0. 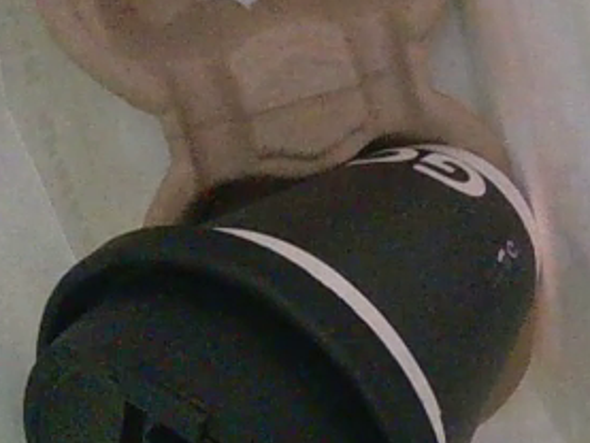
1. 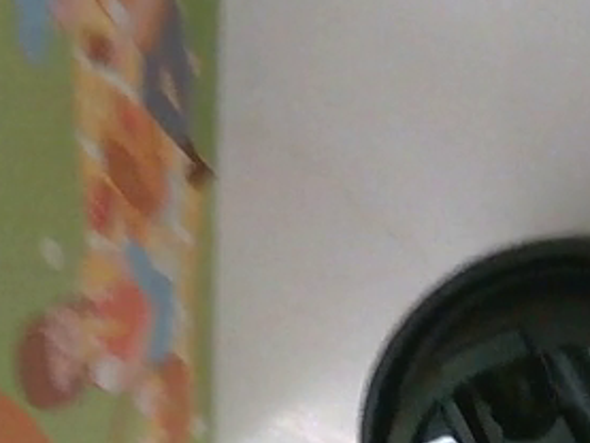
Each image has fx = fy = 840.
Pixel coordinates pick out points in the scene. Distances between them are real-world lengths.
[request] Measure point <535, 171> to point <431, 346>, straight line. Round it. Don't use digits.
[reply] five inches
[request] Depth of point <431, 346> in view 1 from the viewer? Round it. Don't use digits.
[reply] six inches
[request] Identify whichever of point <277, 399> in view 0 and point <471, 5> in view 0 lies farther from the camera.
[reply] point <471, 5> in view 0
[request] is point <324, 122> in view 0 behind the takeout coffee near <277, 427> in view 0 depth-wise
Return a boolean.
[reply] true
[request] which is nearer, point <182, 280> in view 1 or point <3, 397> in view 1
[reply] point <3, 397> in view 1
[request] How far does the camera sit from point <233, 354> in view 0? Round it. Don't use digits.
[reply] five inches
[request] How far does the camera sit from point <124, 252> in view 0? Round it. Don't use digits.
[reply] six inches
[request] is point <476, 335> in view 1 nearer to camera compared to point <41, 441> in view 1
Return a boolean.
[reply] true
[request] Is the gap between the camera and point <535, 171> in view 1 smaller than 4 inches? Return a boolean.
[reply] false
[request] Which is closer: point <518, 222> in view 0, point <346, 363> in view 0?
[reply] point <346, 363> in view 0
